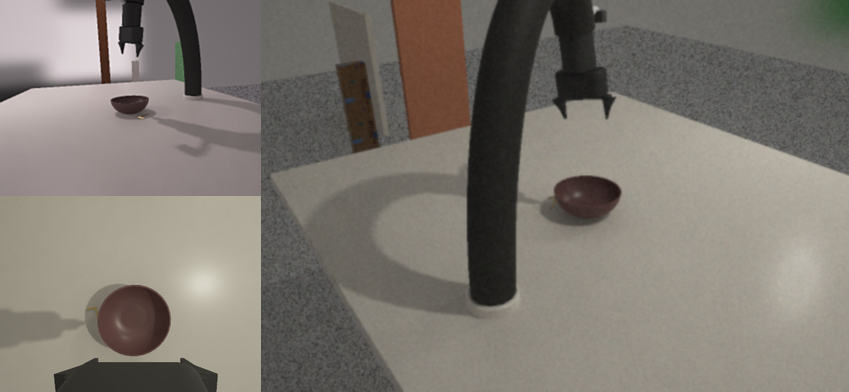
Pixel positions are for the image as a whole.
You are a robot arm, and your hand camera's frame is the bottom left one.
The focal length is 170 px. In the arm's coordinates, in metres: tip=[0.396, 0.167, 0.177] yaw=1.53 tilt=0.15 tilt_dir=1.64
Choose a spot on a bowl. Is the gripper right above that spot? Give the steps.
Bowl: pixel (134, 320)
Spot straight below the gripper: (130, 318)
Gap right in the picture ≈ 0.007 m
Gap up in the picture ≈ -0.005 m
Picture right, in the arm's axes = (cos(yaw), sin(yaw)) = (cos(1.53), sin(1.53)) = (0.041, 0.999)
Picture up, in the arm's axes = (-sin(yaw), cos(yaw)) = (-0.999, 0.041)
Move = gap right × picture right + gap up × picture up = 0.007 × (0.041, 0.999) + (-0.005) × (-0.999, 0.041) = (0.005, 0.007) m
New position = tip + move = (0.396, 0.167) + (0.005, 0.007) = (0.401, 0.174) m
Length of the move = √(0.005² + 0.007²) = 0.009 m
Lined up (within 0.02 m)? 0.009 < 0.02, so yes
